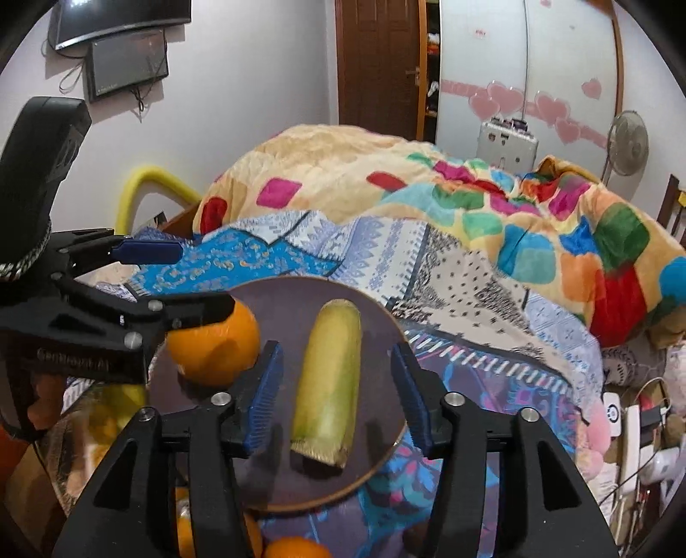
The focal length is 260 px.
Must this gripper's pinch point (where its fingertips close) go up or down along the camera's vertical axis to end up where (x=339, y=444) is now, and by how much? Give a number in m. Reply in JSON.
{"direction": "down", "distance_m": 0.043}

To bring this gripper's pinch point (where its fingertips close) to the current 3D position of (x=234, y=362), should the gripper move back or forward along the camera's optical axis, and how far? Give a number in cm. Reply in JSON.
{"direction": "forward", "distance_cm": 2.9}

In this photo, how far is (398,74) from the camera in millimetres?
1801

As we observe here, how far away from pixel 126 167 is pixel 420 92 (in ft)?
5.990

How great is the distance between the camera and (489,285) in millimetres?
288

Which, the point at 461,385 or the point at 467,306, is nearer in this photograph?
the point at 461,385

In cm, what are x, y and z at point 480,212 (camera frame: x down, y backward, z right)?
(-14.2, -45.3, 28.7)

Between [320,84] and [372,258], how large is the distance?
247.8 centimetres

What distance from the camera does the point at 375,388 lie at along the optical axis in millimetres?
165

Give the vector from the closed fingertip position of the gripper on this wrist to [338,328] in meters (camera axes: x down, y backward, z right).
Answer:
(-0.008, -0.041, 0.001)

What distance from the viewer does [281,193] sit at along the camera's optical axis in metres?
0.522

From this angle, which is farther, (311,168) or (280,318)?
(311,168)

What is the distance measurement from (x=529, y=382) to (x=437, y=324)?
0.098 metres

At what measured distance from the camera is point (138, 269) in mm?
442

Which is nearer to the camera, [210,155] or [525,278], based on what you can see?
[525,278]

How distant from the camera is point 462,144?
1.524 meters

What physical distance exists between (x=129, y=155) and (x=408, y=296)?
128.2cm

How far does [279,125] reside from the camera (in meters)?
1.738

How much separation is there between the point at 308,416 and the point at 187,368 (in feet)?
0.288

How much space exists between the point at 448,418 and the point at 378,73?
8.947 ft

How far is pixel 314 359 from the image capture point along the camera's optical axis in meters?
0.154

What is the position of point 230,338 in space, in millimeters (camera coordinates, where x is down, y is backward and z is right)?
(34, -157, -66)

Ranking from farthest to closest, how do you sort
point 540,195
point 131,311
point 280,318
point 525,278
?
1. point 540,195
2. point 525,278
3. point 280,318
4. point 131,311

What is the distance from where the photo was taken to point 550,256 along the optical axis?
353 mm

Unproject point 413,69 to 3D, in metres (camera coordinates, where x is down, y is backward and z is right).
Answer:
(-1.922, -1.710, 0.697)

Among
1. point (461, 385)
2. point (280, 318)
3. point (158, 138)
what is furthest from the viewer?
point (158, 138)

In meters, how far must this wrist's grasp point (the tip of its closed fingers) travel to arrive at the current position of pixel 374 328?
0.076
